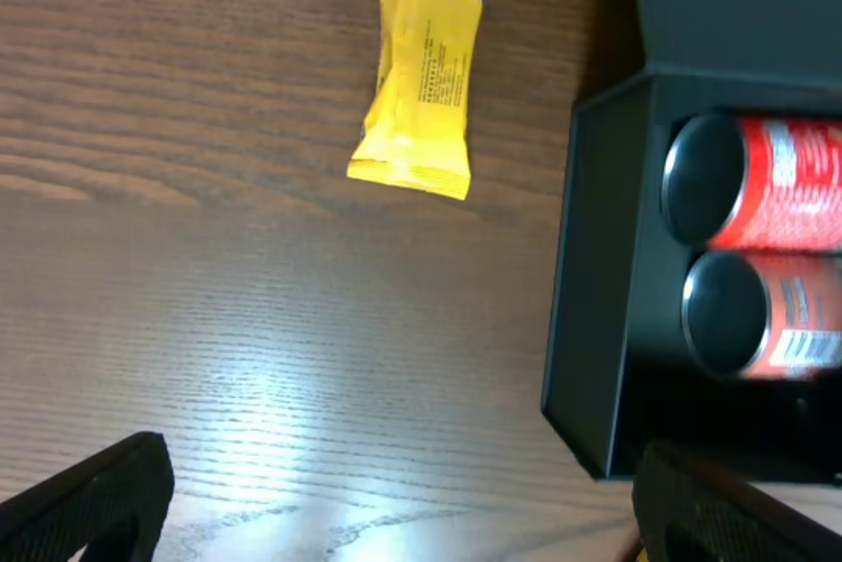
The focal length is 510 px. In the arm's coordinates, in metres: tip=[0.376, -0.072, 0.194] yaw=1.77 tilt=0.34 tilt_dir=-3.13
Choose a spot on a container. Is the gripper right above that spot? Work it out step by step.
Container: pixel (778, 184)
Going straight down, the gripper lands at: (375, 298)
Error right in the image ≈ 0.190 m
Error up in the image ≈ 0.064 m
Image right, in the arm's axes = (cos(yaw), sin(yaw)) = (cos(1.77), sin(1.77)) = (-0.198, 0.980)
Image up, in the arm's axes = (-sin(yaw), cos(yaw)) = (-0.980, -0.198)
Move = error right × image right + error up × image up = 0.190 × (-0.198, 0.980) + 0.064 × (-0.980, -0.198) = (-0.100, 0.174) m
Goal = tip + move = (0.376, -0.072) + (-0.100, 0.174) = (0.276, 0.102) m
Distance to move = √((-0.100)² + 0.174²) = 0.201 m
Lined up (within 0.02 m)? 0.201 ≥ 0.02, so no
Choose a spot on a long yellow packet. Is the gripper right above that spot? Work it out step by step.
Long yellow packet: pixel (412, 155)
Going straight down, the gripper lands at: (375, 298)
Error right in the image ≈ 0.018 m
Error up in the image ≈ 0.079 m
Image right, in the arm's axes = (cos(yaw), sin(yaw)) = (cos(1.77), sin(1.77)) = (-0.198, 0.980)
Image up, in the arm's axes = (-sin(yaw), cos(yaw)) = (-0.980, -0.198)
Move = error right × image right + error up × image up = 0.018 × (-0.198, 0.980) + 0.079 × (-0.980, -0.198) = (-0.081, 0.002) m
Goal = tip + move = (0.376, -0.072) + (-0.081, 0.002) = (0.295, -0.070) m
Distance to move = √((-0.081)² + 0.002²) = 0.081 m
Lined up (within 0.02 m)? 0.081 ≥ 0.02, so no
